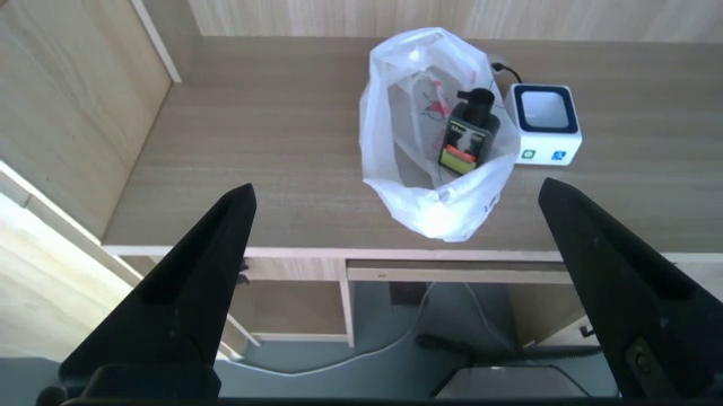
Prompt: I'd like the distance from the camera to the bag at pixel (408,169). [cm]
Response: 52.2 centimetres

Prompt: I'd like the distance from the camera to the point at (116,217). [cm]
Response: 49.9 centimetres

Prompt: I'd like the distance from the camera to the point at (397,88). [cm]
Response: 62.3 centimetres

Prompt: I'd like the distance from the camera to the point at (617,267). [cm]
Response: 9.0 centimetres

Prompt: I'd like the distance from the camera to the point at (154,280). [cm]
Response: 8.4 centimetres

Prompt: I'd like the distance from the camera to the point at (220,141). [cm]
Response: 57.1 centimetres

